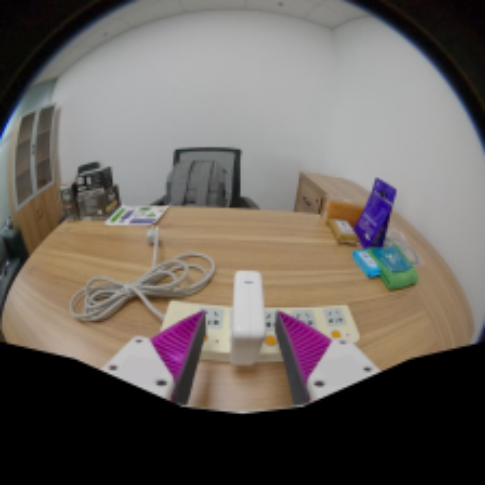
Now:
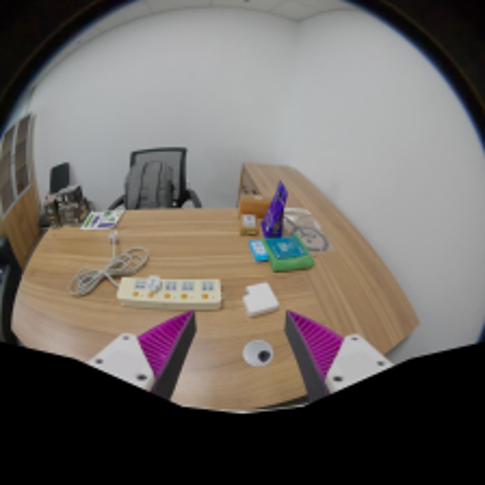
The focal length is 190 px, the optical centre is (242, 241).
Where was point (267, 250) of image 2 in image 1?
[377, 262]
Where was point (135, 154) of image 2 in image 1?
[179, 152]
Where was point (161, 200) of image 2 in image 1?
[212, 204]
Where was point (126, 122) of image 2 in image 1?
[167, 122]
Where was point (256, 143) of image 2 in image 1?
[309, 154]
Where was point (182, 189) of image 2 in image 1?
[236, 195]
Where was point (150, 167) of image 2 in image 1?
[199, 166]
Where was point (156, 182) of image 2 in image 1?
[207, 184]
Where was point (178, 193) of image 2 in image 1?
[231, 199]
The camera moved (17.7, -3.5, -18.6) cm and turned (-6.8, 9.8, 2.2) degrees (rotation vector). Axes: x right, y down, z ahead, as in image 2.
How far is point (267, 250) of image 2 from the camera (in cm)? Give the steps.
Same point in image 1: (377, 262)
Lens distortion: too large to triangulate
Depth by eye ≈ 60.3 cm
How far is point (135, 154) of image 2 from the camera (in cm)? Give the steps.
Same point in image 1: (179, 152)
Lens distortion: too large to triangulate
Depth by eye ≈ 105.5 cm
